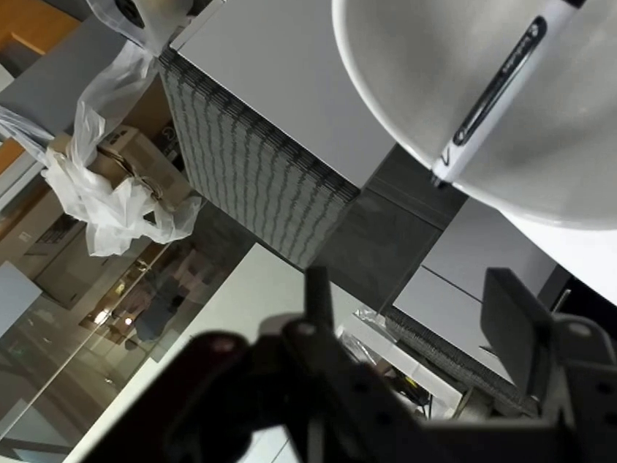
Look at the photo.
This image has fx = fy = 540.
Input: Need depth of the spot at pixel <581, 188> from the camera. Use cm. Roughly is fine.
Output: That's 19 cm.
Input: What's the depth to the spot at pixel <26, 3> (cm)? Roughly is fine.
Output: Roughly 322 cm.
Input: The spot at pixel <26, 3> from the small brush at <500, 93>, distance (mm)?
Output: Straight line: 3748 mm.
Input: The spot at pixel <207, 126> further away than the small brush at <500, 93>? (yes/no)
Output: Yes
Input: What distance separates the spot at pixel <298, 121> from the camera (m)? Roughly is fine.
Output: The depth is 1.03 m.
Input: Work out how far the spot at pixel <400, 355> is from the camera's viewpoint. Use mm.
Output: It's roughly 1649 mm from the lens.
